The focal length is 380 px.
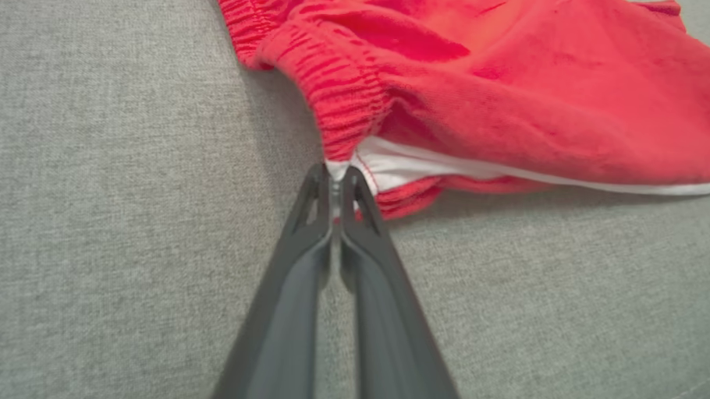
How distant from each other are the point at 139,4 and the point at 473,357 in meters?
0.195

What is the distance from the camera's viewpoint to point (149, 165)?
0.123 metres

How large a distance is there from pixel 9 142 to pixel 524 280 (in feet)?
0.612

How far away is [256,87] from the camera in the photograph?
149 millimetres

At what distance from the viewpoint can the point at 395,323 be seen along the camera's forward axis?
0.065 m

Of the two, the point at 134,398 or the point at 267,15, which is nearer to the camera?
the point at 134,398

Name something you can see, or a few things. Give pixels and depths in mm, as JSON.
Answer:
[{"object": "garment", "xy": [488, 37], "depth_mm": 186}]

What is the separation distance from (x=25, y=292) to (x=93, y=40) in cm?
9.9

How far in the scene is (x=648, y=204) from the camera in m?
0.183

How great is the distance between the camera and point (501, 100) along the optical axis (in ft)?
0.422

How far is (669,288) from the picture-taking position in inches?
6.72

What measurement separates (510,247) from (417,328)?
101 millimetres

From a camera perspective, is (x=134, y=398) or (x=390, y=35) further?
(x=390, y=35)

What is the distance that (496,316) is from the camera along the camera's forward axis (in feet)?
0.465

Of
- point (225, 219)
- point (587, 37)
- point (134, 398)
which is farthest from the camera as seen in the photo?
point (587, 37)

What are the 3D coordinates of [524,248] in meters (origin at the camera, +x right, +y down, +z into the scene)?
(0.065, 0.019, 0.154)

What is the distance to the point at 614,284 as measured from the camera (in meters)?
0.162

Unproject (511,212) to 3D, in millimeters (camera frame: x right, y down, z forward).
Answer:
(62, 5, 159)
